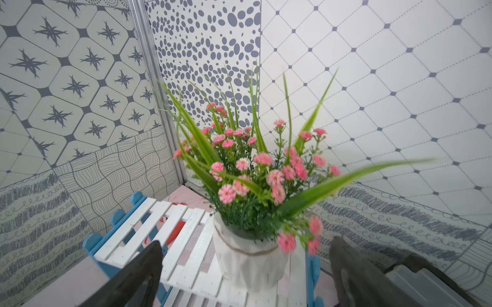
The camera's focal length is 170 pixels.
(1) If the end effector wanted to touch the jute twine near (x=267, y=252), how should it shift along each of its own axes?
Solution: right: 0.020 meters, down: 0.059 meters, forward: 0.039 meters
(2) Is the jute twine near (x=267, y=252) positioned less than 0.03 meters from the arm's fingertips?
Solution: nope
